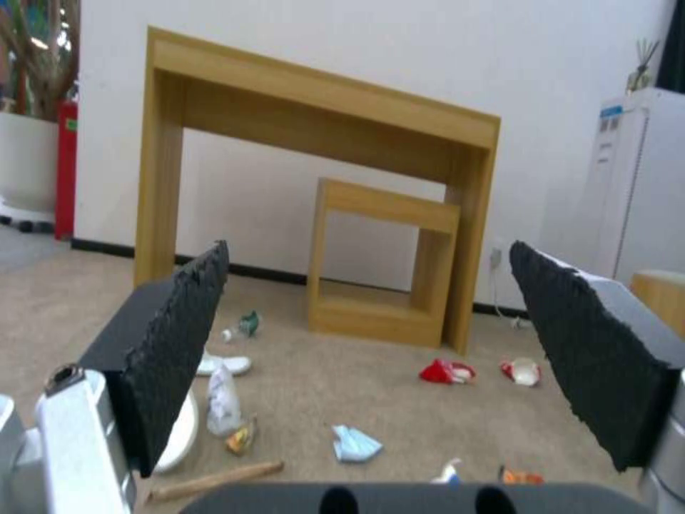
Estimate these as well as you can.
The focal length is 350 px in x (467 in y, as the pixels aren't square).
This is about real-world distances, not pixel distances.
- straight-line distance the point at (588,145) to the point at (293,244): 1.92 metres
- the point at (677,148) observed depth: 1.56 metres
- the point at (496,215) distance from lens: 2.12 metres
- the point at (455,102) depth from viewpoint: 2.01 metres
